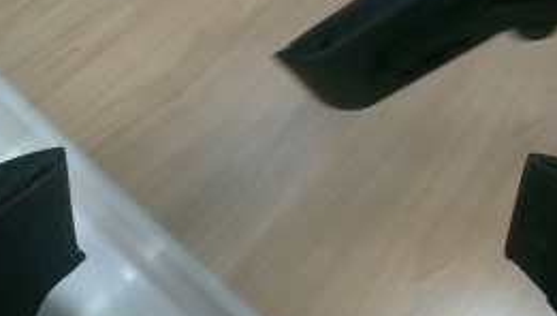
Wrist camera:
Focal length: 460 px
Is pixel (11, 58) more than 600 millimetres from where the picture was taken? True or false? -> false
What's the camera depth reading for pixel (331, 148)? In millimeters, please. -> 307
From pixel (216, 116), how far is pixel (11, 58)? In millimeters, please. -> 165
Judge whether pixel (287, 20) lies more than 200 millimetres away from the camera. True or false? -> true
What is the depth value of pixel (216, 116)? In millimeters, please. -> 315
